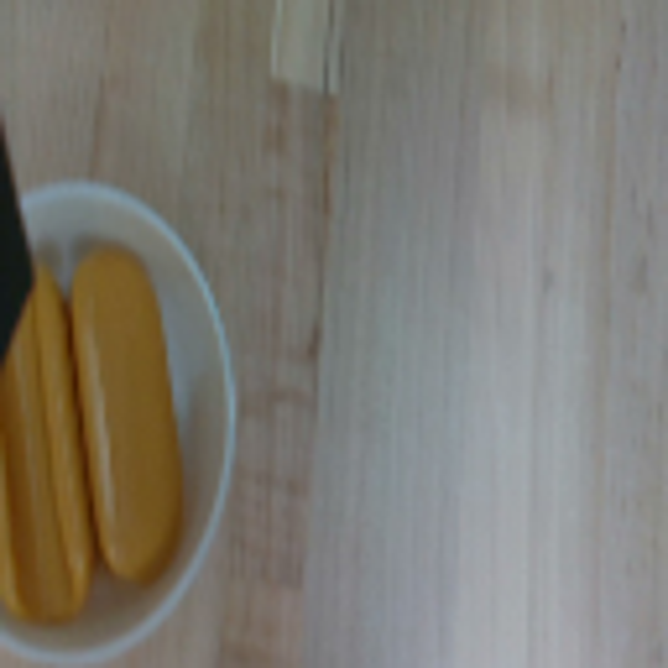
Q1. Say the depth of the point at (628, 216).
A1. 10.4 in

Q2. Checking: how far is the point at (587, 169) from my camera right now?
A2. 10.4 in

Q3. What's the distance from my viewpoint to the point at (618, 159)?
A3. 10.5 in

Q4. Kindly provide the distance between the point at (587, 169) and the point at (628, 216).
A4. 0.9 in

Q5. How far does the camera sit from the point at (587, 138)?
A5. 10.5 in

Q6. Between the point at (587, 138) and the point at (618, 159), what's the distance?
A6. 0.6 in

